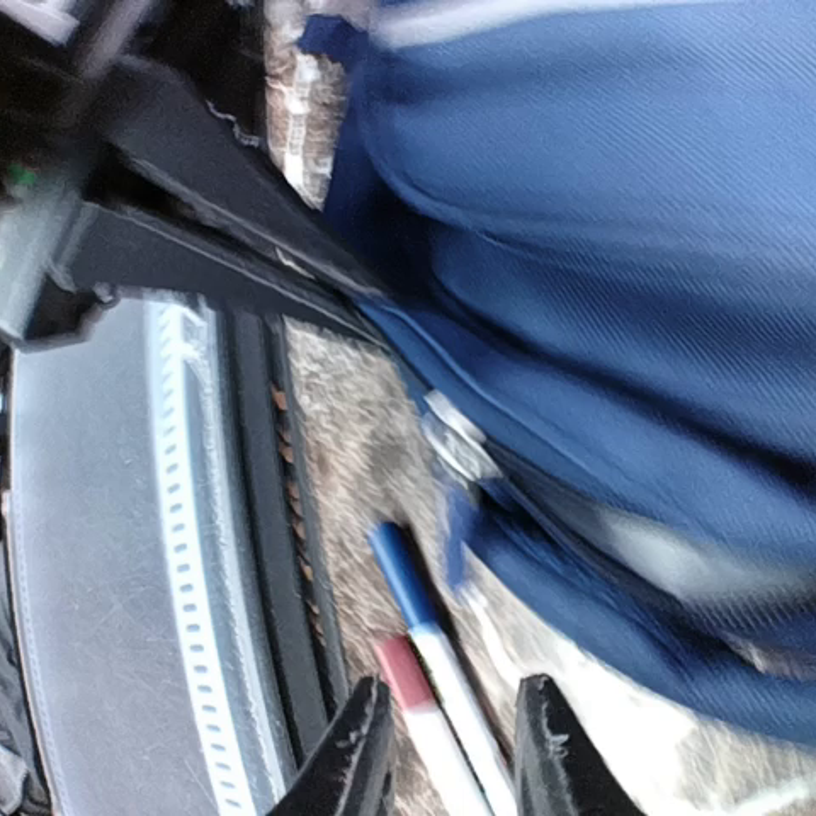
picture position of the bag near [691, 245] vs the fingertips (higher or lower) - Higher.
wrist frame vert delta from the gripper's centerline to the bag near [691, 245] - Up 7.4 cm.
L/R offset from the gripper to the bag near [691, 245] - Right 3.6 cm.
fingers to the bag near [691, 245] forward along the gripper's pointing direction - 2.4 cm.
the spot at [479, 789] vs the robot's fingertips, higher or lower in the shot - Lower.
